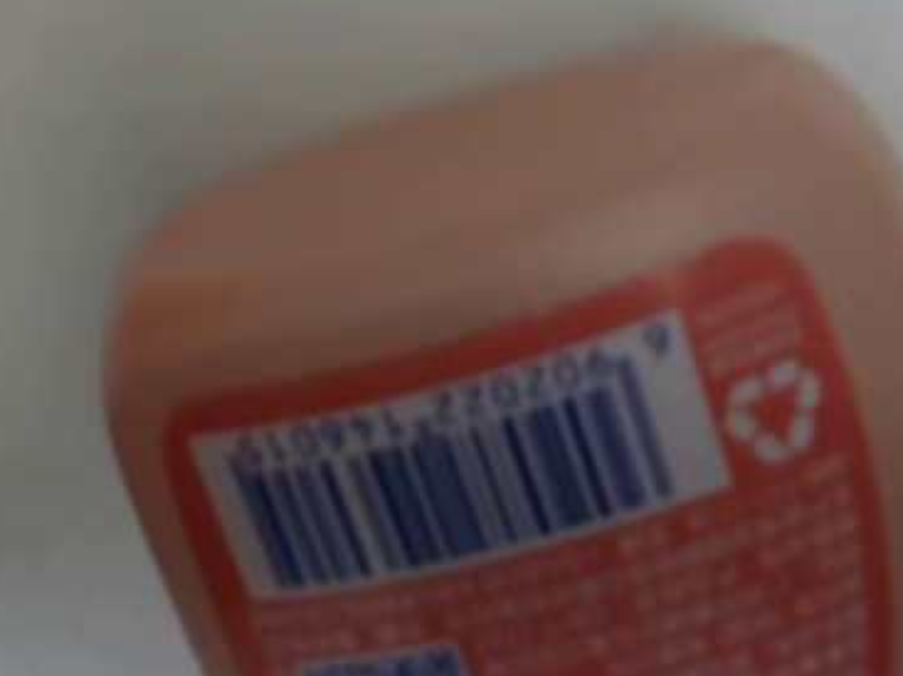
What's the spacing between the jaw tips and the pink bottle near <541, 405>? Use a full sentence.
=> Measured from the fingertips, the pink bottle near <541, 405> is 1.3 in away.
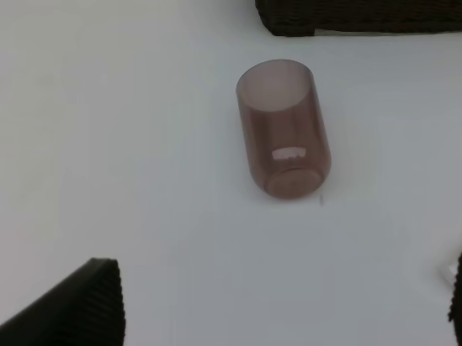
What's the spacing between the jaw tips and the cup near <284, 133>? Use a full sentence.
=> Measured from the fingertips, the cup near <284, 133> is 10.9 in away.
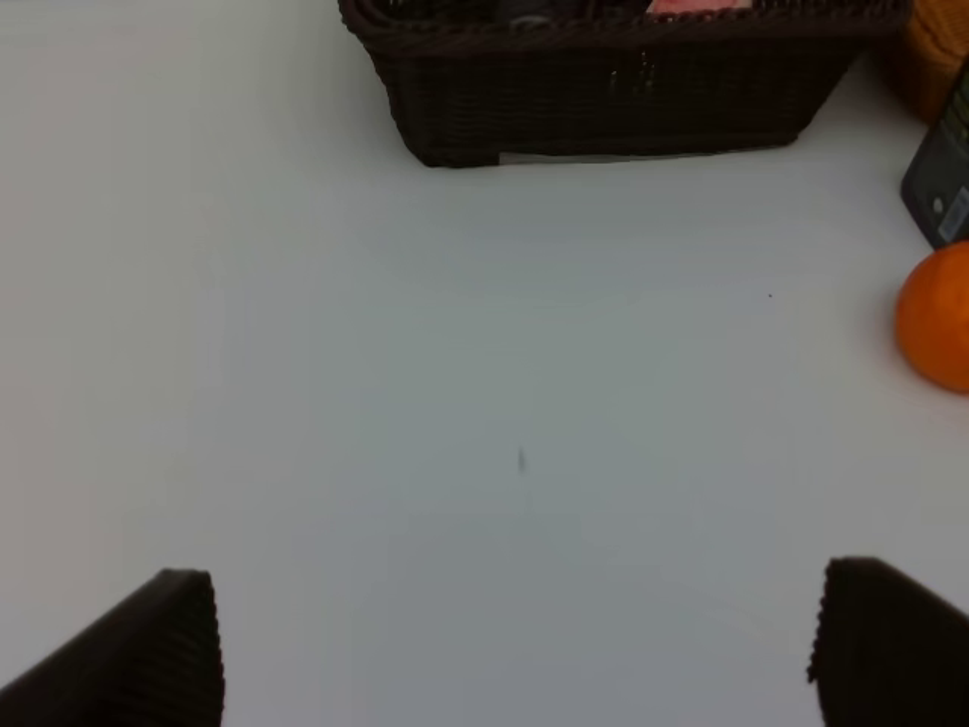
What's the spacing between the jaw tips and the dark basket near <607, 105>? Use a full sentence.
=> Measured from the fingertips, the dark basket near <607, 105> is 16.8 in away.
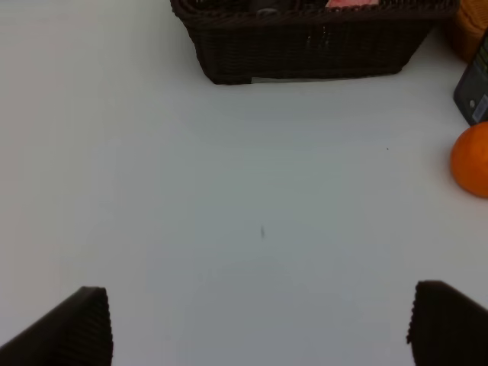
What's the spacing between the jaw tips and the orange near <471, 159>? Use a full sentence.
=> Measured from the fingertips, the orange near <471, 159> is 15.2 in away.
